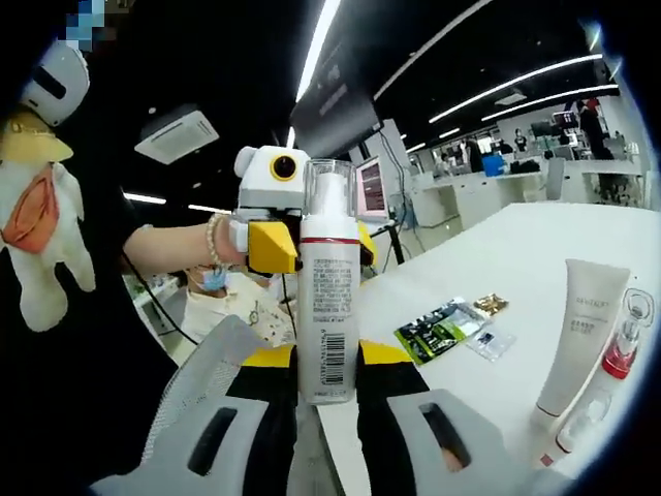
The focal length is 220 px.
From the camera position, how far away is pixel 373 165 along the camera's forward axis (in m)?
0.746

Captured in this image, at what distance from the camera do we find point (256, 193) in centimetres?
20.3

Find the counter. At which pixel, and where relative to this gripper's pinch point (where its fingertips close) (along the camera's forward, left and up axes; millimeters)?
(485,382), offset (61, -195, -119)

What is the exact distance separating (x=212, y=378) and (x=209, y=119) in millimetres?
2913

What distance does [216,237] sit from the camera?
256 mm

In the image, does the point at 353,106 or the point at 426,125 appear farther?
the point at 426,125

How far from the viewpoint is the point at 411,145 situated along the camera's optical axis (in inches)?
187.42

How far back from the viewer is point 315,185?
0.340 ft

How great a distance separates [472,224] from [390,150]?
7.975 ft

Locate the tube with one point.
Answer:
(578, 341)

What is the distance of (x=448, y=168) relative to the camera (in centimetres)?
353.7

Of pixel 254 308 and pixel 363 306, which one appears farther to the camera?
pixel 254 308

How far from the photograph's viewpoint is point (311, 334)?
94 mm

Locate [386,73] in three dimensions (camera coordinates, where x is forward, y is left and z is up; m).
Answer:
(2.445, -0.898, 2.658)

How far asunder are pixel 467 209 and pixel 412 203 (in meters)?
1.232

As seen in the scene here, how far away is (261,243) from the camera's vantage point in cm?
11.6

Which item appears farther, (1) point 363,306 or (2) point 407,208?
(2) point 407,208

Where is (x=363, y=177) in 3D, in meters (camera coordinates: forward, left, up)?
(0.855, -0.145, 0.294)

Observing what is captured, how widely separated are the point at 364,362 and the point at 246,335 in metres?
0.284
